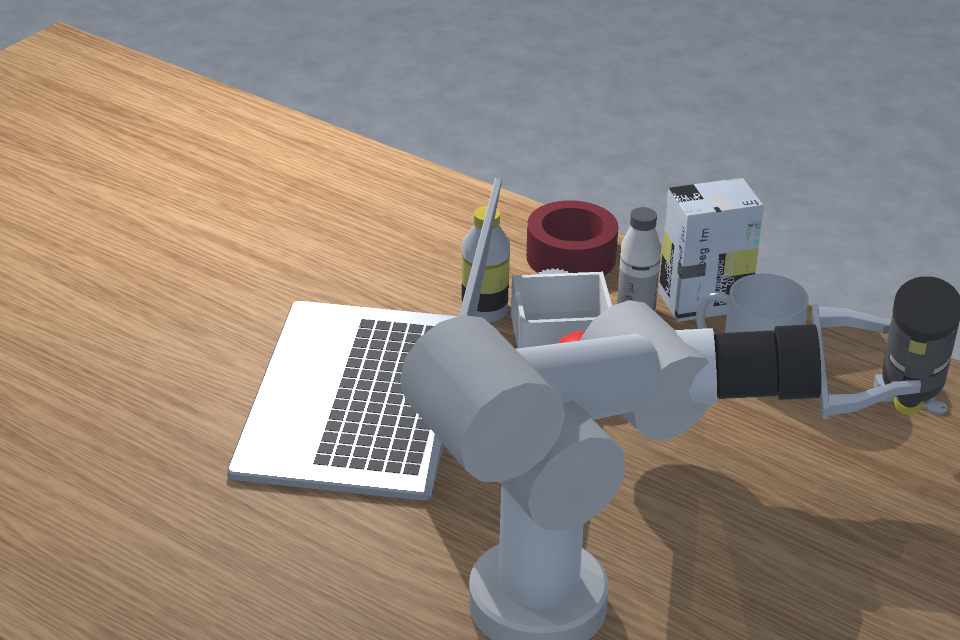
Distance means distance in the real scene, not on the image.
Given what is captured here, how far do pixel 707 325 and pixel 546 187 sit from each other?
161.8 cm

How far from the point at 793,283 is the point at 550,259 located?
1.027 ft

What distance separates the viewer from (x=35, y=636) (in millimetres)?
1764

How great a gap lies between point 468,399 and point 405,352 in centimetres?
56.9

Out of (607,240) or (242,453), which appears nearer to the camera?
(242,453)

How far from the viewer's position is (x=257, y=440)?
198.7 cm

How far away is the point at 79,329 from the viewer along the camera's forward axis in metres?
2.16

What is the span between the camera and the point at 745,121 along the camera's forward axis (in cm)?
401.4

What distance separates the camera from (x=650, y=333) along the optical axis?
74.56 inches

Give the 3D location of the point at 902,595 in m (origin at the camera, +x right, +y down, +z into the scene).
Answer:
(0.413, 0.269, 1.830)

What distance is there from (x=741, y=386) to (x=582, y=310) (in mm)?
353

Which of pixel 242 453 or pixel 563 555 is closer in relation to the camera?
pixel 563 555

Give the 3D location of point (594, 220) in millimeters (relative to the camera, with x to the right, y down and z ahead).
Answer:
(141, -122, 2302)

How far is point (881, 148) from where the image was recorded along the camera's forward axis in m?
3.93

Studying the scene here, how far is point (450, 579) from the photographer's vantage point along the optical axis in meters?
1.84

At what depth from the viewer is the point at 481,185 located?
2437 mm
